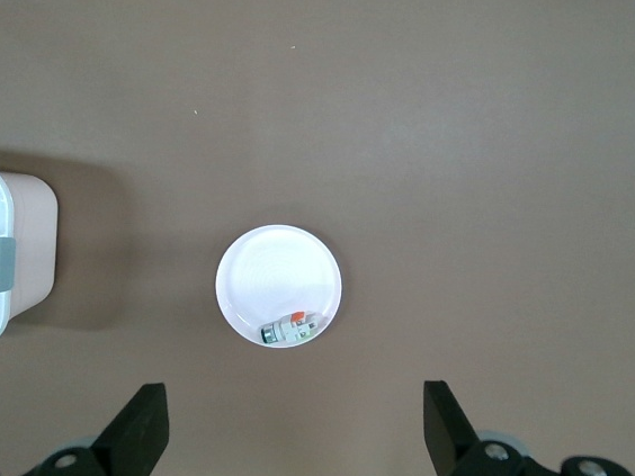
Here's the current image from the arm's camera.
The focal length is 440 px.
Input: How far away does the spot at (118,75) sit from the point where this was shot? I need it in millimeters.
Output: It's 628 millimeters away.
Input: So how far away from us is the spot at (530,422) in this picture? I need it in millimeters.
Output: Looks like 672 millimeters.
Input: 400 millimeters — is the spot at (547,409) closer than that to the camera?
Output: No.
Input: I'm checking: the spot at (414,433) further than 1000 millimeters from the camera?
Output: No.
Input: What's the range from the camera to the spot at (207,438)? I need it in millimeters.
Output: The camera is 697 millimeters from the spot at (207,438).
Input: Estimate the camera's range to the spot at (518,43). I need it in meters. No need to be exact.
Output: About 0.60 meters from the camera.
